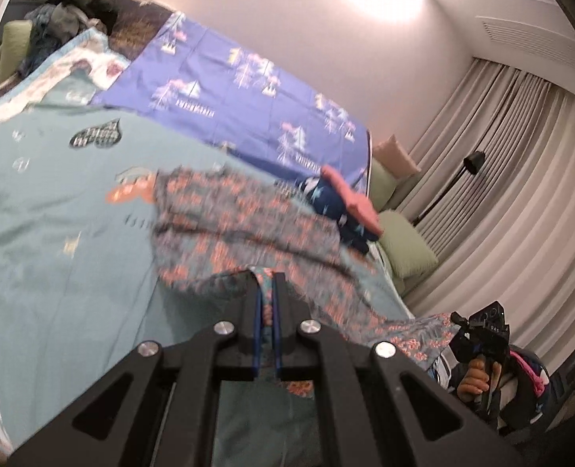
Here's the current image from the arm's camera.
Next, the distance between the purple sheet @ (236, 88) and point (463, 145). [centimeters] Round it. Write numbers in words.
One hundred sixty-six centimetres
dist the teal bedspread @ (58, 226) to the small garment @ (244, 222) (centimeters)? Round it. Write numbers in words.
Thirty-three centimetres
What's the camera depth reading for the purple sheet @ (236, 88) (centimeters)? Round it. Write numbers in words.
One hundred four centimetres
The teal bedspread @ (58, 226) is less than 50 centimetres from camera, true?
Yes
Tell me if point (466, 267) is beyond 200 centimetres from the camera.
No
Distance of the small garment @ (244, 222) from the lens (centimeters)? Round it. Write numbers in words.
Forty-four centimetres
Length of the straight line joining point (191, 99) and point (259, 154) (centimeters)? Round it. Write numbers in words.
Thirty-nine centimetres
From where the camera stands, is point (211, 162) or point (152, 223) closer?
Point (152, 223)
